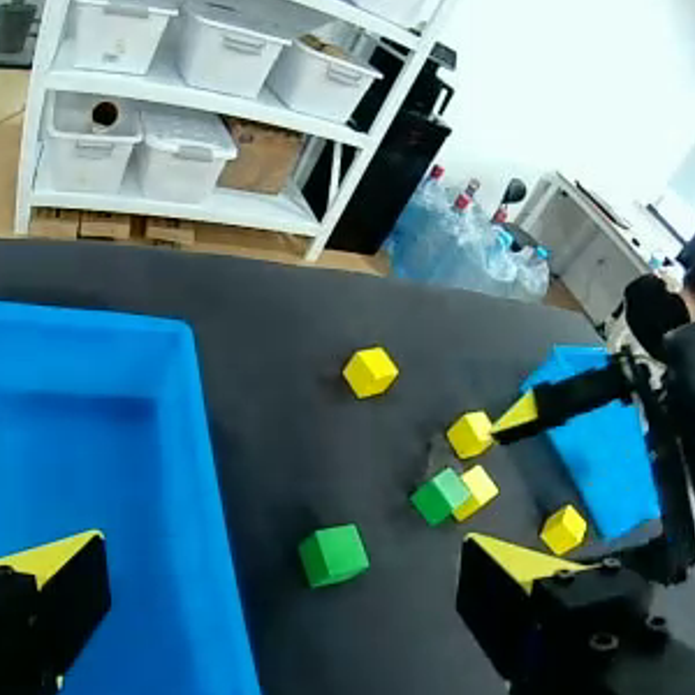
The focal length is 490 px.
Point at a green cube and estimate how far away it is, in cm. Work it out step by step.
Position in the image: (334, 554)
Edges: (304, 564), (362, 545)
Span in pixels = sqrt((362 - 304)**2 + (564 - 545)**2) = 61 px
Real span ~ 3.8 cm
Depth = focal length * real span / span in pixels = 490 * 3.8 / 61 = 30.5 cm
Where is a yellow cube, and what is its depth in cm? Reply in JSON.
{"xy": [369, 374], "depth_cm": 41.0}
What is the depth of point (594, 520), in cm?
43.7
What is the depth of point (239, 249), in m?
1.80
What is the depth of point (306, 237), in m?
1.98
